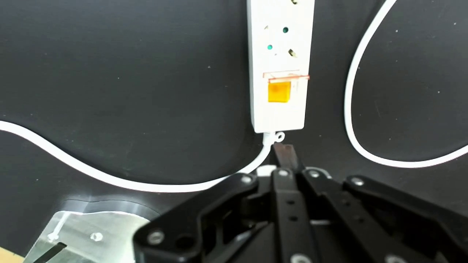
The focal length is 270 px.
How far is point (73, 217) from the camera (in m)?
0.336
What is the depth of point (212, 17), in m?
0.242
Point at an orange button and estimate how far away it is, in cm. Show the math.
Position in the image: (280, 88)
Edge pixels: (268, 92), (290, 92)
Size in pixels = 290 − 268 = 22 px
Physical size ≈ 2.0 cm
Depth = focal length × physical size / size in pixels = 270 × 2.0 / 22 = 24.5 cm
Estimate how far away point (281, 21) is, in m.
0.216
